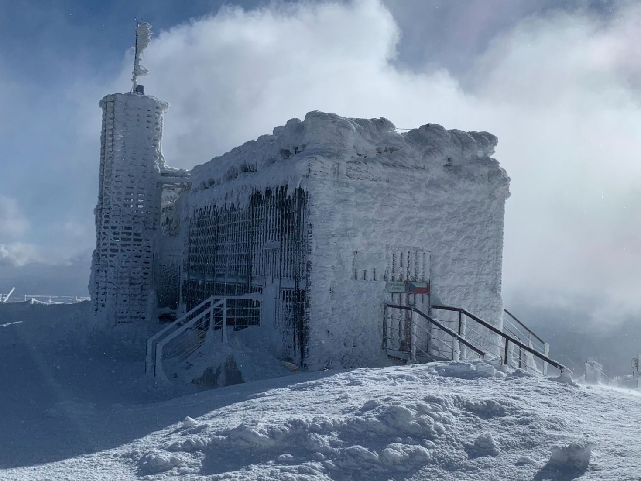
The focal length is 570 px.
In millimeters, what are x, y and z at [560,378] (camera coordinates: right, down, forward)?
(3386, 1944, 8008)

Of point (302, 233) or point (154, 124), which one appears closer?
point (302, 233)

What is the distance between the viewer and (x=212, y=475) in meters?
5.68

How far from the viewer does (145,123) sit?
18.2 m

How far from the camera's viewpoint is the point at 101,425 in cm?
830

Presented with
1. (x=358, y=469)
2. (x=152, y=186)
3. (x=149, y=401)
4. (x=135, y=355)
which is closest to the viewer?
(x=358, y=469)

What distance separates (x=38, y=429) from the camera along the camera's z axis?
8.25 meters

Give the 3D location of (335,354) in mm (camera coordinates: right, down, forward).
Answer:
(302, 2312, 11603)

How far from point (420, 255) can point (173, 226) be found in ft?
33.2

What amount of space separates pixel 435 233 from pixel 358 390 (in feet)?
20.4

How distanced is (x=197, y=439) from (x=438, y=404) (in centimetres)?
275

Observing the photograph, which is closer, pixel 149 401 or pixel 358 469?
pixel 358 469

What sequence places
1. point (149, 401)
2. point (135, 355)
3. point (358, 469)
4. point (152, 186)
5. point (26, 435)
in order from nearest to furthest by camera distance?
point (358, 469) < point (26, 435) < point (149, 401) < point (135, 355) < point (152, 186)

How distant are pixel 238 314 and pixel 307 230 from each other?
3.40 metres

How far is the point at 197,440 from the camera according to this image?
6.44 m

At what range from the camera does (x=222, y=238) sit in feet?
50.8

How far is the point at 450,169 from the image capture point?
13.5 meters

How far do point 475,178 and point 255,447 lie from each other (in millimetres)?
9633

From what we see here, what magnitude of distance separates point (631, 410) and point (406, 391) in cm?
273

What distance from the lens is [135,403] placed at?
1065 centimetres

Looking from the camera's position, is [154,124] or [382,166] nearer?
[382,166]

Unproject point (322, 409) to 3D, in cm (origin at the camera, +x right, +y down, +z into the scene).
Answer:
(2, 208, 701)

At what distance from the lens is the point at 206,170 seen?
17.2 meters
